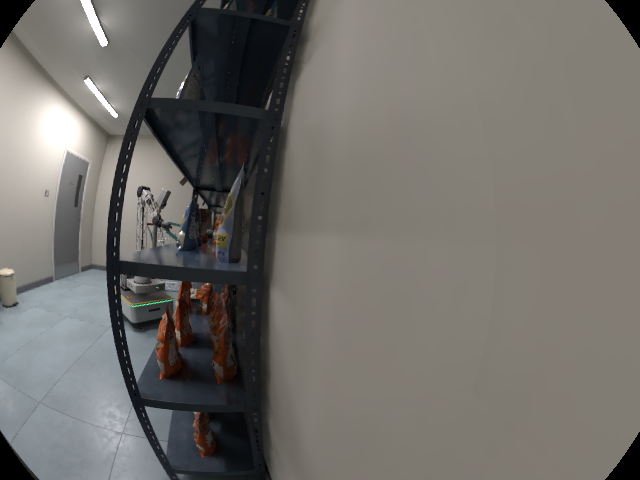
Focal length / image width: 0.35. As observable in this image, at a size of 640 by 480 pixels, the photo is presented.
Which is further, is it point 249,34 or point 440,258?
point 249,34

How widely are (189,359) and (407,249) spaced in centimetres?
86.8

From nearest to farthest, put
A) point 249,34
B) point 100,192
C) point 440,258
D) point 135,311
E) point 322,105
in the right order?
1. point 440,258
2. point 322,105
3. point 249,34
4. point 135,311
5. point 100,192

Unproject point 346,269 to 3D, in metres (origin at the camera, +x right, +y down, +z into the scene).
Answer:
(0.023, 0.026, 0.196)

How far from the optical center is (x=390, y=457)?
0.103 meters

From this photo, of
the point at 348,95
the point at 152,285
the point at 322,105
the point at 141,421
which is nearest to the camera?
the point at 348,95

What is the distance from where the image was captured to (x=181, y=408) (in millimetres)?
421

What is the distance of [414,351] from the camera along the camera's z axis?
0.371ft

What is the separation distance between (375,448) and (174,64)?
2983mm

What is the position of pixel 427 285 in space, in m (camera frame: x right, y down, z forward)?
(0.059, 0.025, 0.113)

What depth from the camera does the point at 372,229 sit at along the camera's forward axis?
0.166 m

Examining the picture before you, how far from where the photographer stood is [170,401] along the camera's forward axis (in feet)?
1.352

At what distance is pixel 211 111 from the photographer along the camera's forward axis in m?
0.441

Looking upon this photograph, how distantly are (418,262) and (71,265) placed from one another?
475.8 centimetres

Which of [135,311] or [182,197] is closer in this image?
[135,311]

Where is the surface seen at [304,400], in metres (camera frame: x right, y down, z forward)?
(-0.022, 0.224, 0.257)

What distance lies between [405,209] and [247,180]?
1272 millimetres

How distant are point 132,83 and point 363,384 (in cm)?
350.6

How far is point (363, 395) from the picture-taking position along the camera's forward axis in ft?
0.486

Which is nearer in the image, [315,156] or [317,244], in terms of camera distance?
[317,244]

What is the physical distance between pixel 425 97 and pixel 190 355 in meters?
0.962

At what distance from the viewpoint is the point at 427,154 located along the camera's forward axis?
117mm

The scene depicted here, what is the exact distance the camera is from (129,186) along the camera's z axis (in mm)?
3133
